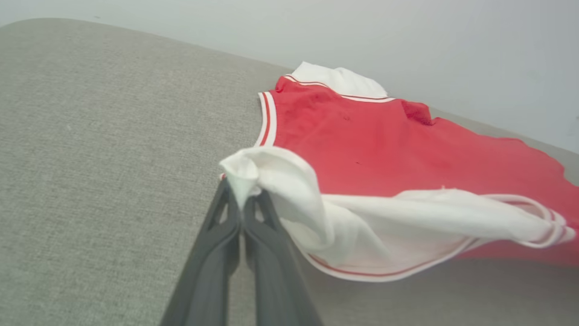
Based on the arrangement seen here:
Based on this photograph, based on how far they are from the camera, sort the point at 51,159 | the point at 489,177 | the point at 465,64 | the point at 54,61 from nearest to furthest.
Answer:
the point at 51,159 < the point at 54,61 < the point at 489,177 < the point at 465,64

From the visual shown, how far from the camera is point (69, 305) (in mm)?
142

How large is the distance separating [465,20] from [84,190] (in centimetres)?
69.6

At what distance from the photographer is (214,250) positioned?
0.234 feet

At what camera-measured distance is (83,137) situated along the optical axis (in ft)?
0.72

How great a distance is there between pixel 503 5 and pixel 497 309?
590 millimetres

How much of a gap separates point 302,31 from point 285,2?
6.4 cm

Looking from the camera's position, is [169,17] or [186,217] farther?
[169,17]

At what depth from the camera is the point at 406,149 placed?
13.61 inches

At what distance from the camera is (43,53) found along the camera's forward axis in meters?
0.30

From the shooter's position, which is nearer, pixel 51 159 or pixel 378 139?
pixel 51 159

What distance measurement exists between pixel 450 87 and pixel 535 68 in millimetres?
172

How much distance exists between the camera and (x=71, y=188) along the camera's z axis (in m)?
0.19

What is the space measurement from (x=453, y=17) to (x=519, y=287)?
527 mm

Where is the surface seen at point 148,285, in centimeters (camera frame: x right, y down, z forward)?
(-8.0, 7.0, 16.1)

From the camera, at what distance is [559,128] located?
0.78 meters

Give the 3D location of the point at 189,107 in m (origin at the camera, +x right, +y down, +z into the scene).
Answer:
(-0.101, -0.056, 0.288)

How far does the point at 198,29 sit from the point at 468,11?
1.723 ft

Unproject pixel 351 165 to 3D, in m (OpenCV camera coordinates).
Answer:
(0.057, 0.002, 0.286)

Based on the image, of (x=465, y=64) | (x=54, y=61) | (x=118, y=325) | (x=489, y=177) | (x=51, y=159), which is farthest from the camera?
(x=465, y=64)

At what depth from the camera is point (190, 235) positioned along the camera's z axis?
0.624ft

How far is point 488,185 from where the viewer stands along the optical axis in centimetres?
33.7

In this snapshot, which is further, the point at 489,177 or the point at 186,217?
the point at 489,177
